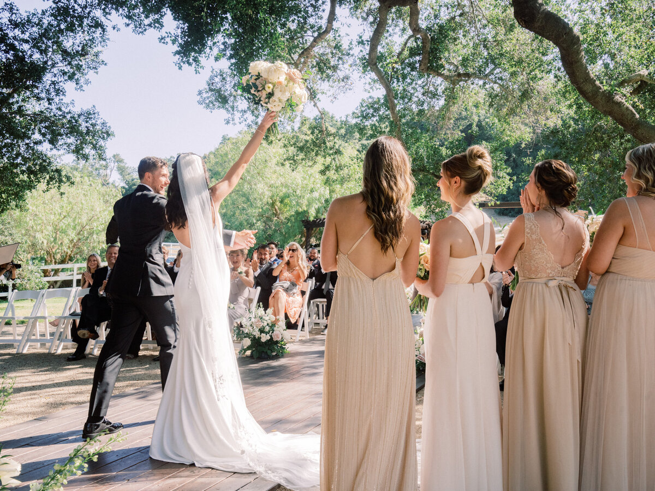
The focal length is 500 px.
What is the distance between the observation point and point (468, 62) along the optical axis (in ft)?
39.6

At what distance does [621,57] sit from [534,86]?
2.21 m

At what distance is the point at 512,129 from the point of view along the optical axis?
14266 millimetres

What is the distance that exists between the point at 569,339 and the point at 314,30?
1002cm

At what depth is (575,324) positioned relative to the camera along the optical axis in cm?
313

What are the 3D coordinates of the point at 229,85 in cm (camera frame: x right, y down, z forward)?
(-245, -401, 1245)

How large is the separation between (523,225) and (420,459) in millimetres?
1949

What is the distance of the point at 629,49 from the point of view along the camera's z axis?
10.2 metres

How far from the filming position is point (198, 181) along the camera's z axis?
367 centimetres

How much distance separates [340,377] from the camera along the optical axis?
292cm

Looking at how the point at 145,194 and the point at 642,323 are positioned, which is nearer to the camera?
the point at 642,323

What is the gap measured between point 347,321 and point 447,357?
0.66 m

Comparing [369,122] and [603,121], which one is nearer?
[603,121]

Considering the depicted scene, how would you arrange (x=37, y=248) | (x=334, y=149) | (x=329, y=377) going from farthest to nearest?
1. (x=37, y=248)
2. (x=334, y=149)
3. (x=329, y=377)

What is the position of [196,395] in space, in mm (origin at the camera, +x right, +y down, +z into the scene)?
(-970, 1111, 3674)

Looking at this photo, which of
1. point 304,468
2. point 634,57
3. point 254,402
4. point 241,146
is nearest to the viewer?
point 304,468

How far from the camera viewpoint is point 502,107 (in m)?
12.9

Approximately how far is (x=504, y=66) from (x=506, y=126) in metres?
2.61

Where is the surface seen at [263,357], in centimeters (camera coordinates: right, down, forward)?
(-99, 175, 777)

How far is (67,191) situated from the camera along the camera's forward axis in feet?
78.8

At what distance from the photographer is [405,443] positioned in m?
2.92

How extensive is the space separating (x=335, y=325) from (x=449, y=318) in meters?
0.71

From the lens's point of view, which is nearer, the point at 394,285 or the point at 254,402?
the point at 394,285
